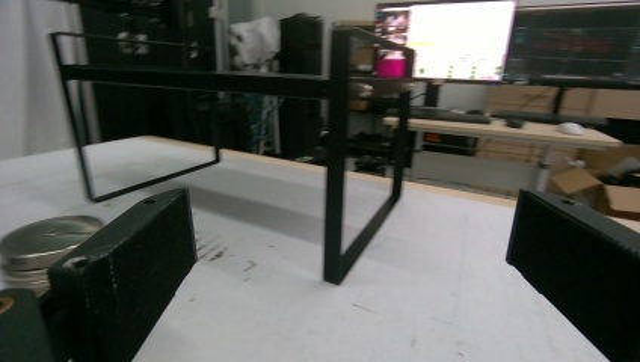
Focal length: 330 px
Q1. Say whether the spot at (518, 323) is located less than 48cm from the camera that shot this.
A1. yes

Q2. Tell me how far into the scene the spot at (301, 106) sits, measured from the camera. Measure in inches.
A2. 98.3in

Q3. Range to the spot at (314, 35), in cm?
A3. 243.5cm

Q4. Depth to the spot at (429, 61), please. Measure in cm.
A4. 156.2cm

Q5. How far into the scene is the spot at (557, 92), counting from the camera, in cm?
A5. 146.8cm

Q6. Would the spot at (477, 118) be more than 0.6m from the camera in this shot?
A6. yes

